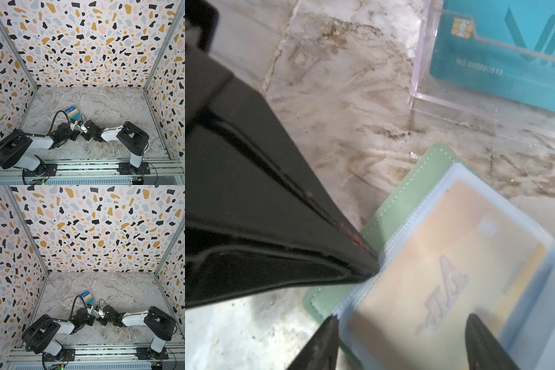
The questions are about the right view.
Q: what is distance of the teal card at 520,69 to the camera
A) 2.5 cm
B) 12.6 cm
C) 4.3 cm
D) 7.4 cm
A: B
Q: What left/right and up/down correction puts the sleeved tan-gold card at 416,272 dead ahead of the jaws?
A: right 0.8 cm, up 1.2 cm
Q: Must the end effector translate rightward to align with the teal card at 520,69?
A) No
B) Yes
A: B
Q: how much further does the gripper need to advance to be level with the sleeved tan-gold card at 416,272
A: 1.8 cm
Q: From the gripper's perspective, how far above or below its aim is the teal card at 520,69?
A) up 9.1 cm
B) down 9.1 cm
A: A
